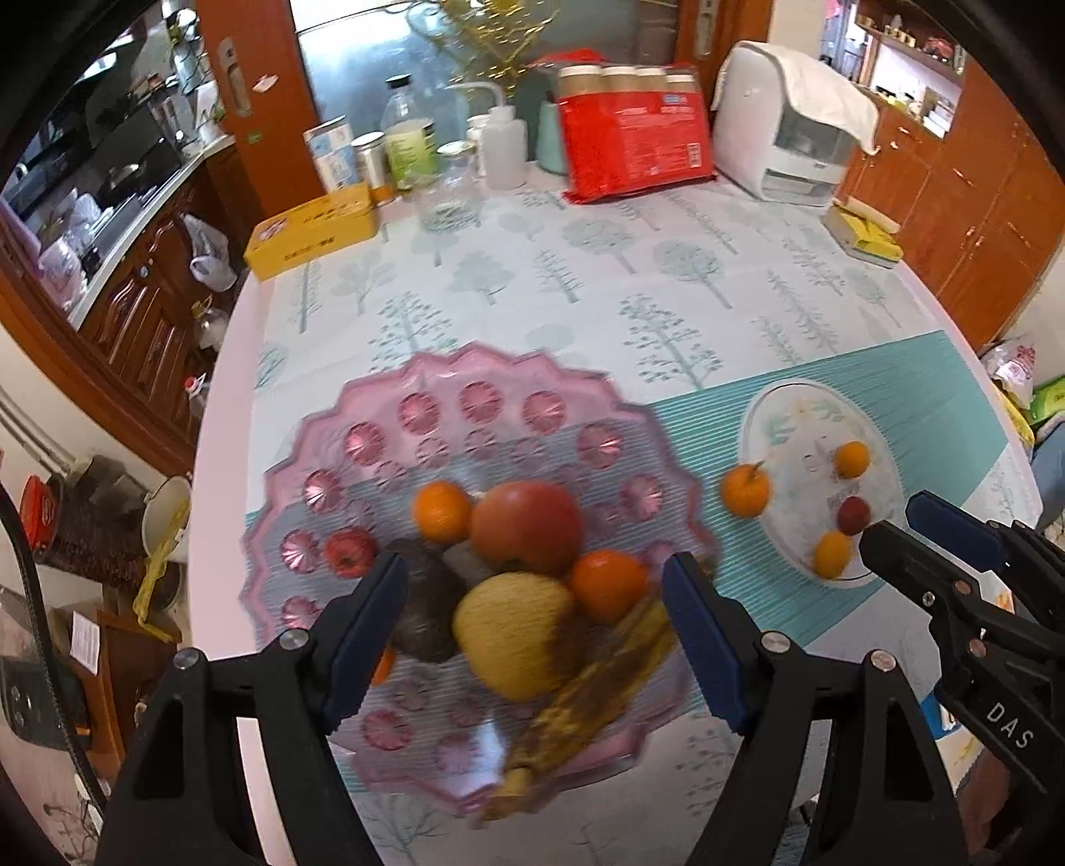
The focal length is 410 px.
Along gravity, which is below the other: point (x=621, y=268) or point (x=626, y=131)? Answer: It's point (x=621, y=268).
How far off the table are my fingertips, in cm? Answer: The tips are 14.0 cm up.
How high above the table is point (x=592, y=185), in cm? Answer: It's 3.3 cm up.
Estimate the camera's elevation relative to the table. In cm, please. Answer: The camera is at 27.2 cm.
